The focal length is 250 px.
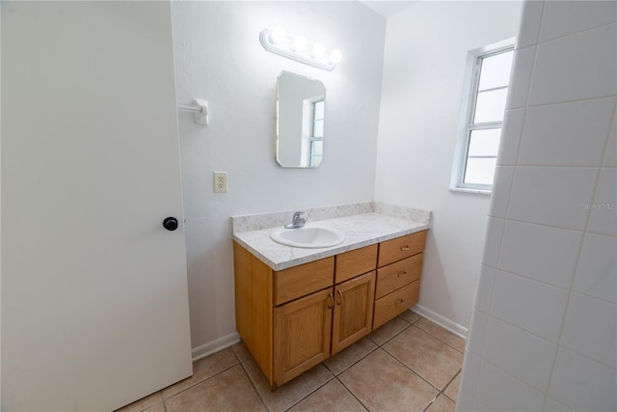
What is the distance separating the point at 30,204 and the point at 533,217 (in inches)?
64.1

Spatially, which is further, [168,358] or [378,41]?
[378,41]

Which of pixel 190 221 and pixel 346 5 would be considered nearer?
pixel 190 221

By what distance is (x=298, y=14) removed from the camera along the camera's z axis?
1.56m

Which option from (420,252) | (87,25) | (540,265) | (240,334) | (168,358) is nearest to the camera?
(540,265)

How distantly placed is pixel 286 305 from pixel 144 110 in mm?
1105

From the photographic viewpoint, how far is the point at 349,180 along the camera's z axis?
6.73 ft

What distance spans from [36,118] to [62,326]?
856 mm

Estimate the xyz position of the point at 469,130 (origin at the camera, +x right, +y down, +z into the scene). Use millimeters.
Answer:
(1133, -531, 1730)

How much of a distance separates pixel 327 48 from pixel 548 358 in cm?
191

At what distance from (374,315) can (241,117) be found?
5.04ft

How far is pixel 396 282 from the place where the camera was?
1771 millimetres

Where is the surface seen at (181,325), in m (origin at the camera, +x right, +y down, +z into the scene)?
(-0.69, 0.65, 1.33)

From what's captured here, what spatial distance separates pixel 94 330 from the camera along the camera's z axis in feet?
3.65

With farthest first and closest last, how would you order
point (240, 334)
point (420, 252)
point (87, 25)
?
point (420, 252)
point (240, 334)
point (87, 25)

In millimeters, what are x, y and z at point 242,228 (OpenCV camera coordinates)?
(-420, 141, 1560)

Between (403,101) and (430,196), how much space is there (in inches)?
30.9

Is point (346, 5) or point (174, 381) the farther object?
point (346, 5)

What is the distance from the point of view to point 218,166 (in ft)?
4.70

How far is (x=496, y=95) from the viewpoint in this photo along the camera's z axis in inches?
63.2

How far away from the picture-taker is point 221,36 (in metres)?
1.34

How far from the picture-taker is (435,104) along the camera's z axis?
69.9 inches

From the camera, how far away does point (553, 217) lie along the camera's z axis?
0.54 m
